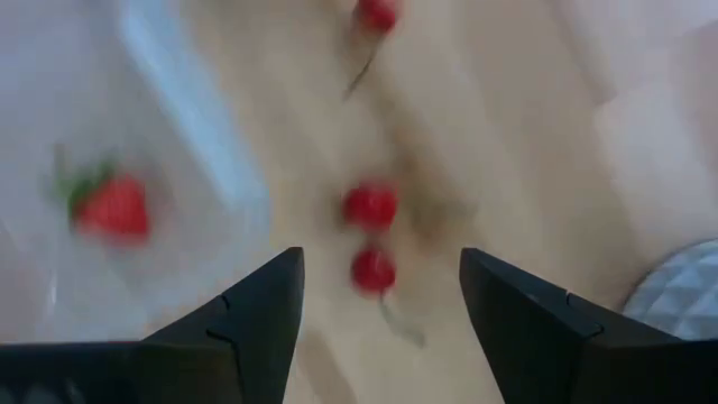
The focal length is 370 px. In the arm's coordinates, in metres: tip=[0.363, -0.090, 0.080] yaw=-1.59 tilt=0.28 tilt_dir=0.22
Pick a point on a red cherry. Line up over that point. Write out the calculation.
Red cherry: at (373, 265)
Going straight down, the gripper lands at: (388, 224)
Gap right in the picture: about -0.008 m
Gap up in the picture: about -0.020 m
Picture right, in the arm's axes = (cos(yaw), sin(yaw)) = (cos(-1.59), sin(-1.59)) = (-0.019, -1.000)
Picture up, in the arm's axes = (-sin(yaw), cos(yaw)) = (1.000, -0.019)
Move = gap right * picture right + gap up * picture up = -0.008 * (-0.019, -1.000) + (-0.020) * (1.000, -0.019) = (-0.020, 0.008) m
New position = tip + move = (0.363, -0.090) + (-0.020, 0.008) = (0.343, -0.082) m
Distance to move = sqrt((-0.020)^2 + 0.008^2) = 0.022 m
Already lined up (within 0.02 m)? 0.022 >= 0.02, so no
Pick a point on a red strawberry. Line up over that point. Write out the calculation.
Red strawberry: at (110, 211)
Going straight down, the gripper lands at: (388, 224)
Gap right in the picture: about -0.133 m
Gap up in the picture: about 0.007 m
Picture right, in the arm's axes = (cos(yaw), sin(yaw)) = (cos(-1.59), sin(-1.59)) = (-0.019, -1.000)
Picture up, in the arm's axes = (-sin(yaw), cos(yaw)) = (1.000, -0.019)
Move = gap right * picture right + gap up * picture up = -0.133 * (-0.019, -1.000) + 0.007 * (1.000, -0.019) = (0.010, 0.133) m
New position = tip + move = (0.363, -0.090) + (0.010, 0.133) = (0.373, 0.043) m
Distance to move = sqrt(0.010^2 + 0.133^2) = 0.133 m
Already lined up (within 0.02 m)? 0.133 >= 0.02, so no
